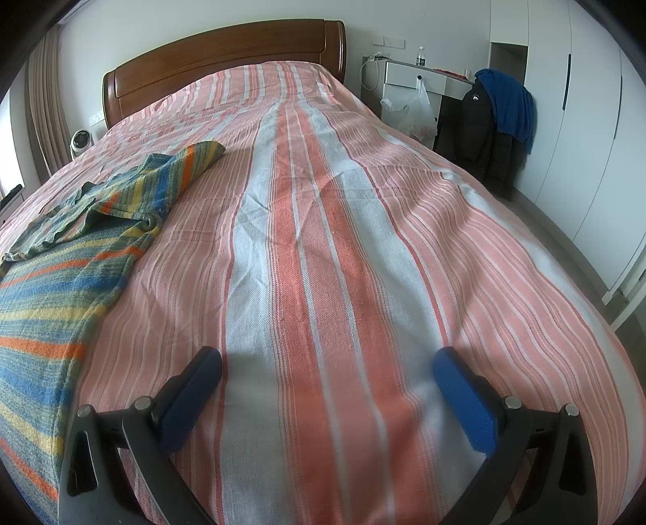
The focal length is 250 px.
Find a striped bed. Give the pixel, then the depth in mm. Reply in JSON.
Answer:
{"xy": [323, 242], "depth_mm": 153}

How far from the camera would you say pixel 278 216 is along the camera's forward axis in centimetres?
17.5

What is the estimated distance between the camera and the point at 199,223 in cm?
17.3

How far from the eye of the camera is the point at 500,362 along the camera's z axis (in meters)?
0.094

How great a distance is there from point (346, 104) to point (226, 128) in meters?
0.690

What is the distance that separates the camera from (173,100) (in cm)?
102.6

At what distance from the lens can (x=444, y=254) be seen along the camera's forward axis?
0.477ft

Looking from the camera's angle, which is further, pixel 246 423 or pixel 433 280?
pixel 433 280

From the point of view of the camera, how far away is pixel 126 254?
0.138 m

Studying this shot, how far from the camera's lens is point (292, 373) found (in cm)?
9.8

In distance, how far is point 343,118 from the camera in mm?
399

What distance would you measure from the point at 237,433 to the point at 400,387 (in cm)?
6.8

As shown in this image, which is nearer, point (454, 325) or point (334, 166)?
point (454, 325)

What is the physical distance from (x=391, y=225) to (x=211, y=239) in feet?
0.408

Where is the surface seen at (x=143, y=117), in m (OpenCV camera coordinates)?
(-1.159, -1.006, 1.035)

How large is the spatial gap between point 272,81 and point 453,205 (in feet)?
4.384

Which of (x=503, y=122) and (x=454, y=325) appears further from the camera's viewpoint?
(x=503, y=122)

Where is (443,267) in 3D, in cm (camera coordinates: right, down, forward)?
(7.0, -0.5, 13.8)
